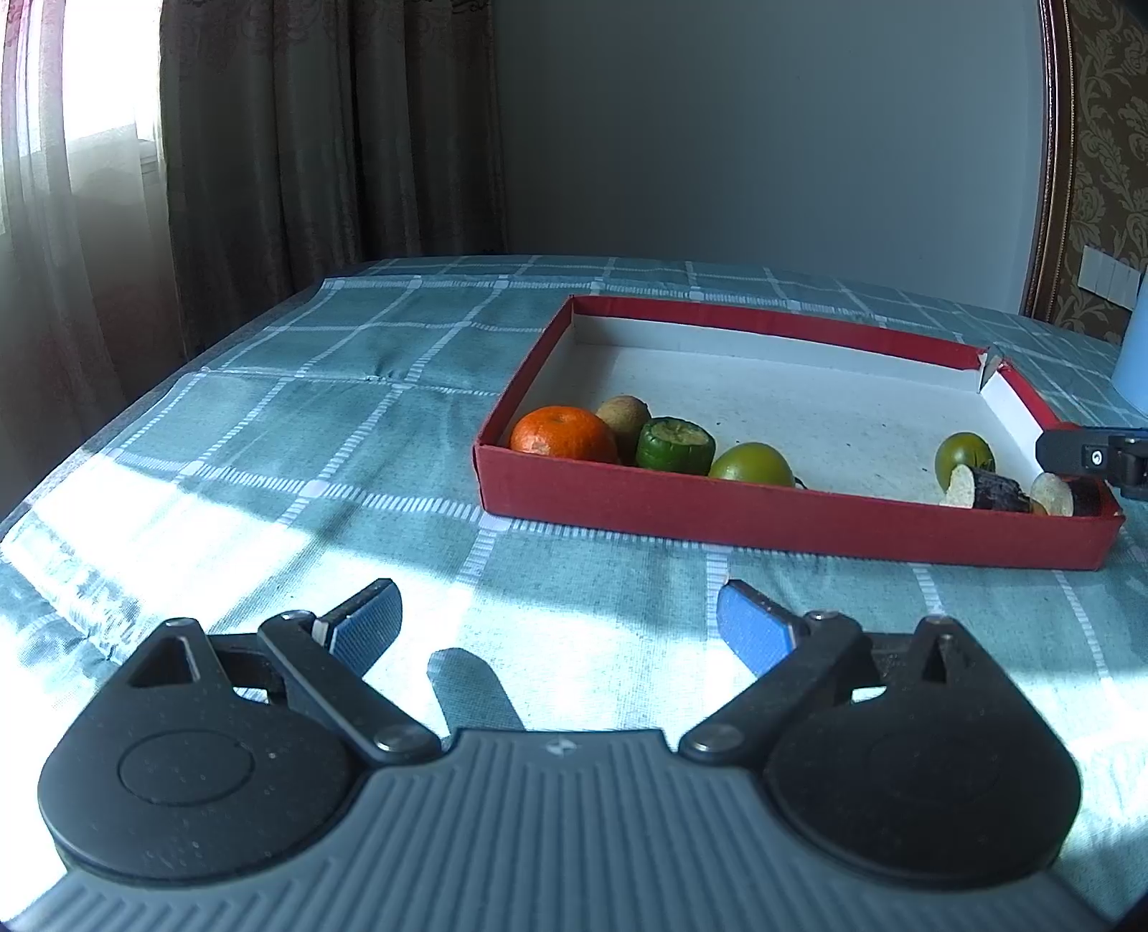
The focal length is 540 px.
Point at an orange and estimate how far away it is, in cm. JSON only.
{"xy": [547, 431], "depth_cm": 20.7}
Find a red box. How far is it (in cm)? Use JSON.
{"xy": [859, 406], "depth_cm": 28.6}
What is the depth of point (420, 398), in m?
0.30
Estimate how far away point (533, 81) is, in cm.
101.6
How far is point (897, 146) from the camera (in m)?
0.79
